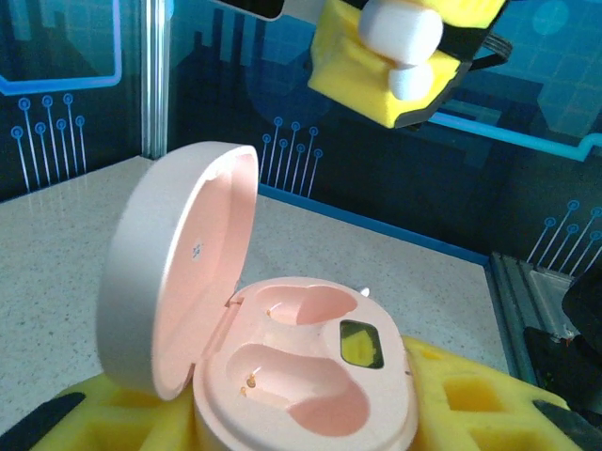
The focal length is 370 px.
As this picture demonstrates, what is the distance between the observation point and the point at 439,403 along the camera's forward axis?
0.195 feet

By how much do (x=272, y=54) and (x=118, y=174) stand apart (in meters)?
0.356

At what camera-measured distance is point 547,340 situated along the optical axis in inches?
18.08

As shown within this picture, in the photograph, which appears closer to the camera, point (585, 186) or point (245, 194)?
point (245, 194)

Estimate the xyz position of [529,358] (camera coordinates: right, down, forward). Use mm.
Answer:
(276, 162, 438)

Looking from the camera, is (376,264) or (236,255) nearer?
(236,255)

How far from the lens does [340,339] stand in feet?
0.242

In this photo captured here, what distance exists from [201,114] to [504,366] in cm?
68.0

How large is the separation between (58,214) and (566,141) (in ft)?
2.545

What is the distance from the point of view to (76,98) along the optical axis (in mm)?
608

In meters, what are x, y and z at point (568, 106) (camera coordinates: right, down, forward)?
(0.408, -0.181, 0.552)

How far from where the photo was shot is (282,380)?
0.068 meters

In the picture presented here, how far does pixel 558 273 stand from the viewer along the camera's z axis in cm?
64.3

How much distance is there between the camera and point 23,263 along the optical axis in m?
0.419

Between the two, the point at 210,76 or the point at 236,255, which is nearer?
the point at 236,255

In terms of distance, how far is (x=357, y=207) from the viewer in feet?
2.381

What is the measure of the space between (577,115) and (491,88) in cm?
13.1

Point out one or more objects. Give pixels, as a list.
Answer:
- small dark window (358, 344)
